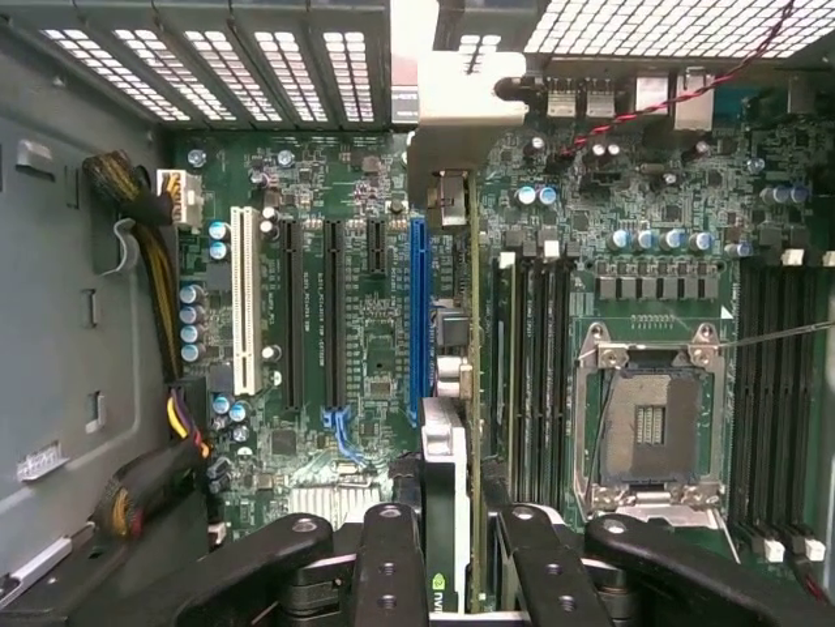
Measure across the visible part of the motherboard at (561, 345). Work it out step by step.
Real size ≈ 31.3 cm
Opposite edges: (185, 343), (822, 347)
Size in the image = sqrt((822 - 185)^2 + (347 - 343)^2) = 637 px
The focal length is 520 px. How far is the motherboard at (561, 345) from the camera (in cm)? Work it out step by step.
Depth = focal length * real size / size in the image = 520 * 31.3 / 637 = 25.6 cm
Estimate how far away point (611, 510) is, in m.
0.252
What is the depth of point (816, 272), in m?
0.249
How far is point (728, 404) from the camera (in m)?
0.257
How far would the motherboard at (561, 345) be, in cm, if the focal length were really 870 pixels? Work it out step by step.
Depth = focal length * real size / size in the image = 870 * 31.3 / 637 = 42.7 cm
